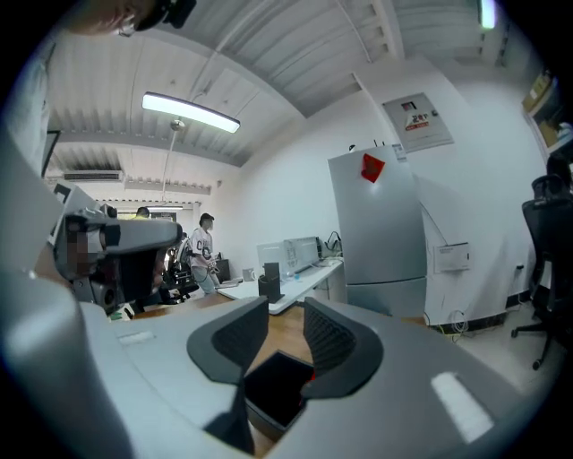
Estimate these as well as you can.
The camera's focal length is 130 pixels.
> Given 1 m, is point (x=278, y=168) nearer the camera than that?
no
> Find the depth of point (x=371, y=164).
0.71 m
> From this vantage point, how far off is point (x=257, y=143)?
2.30 m
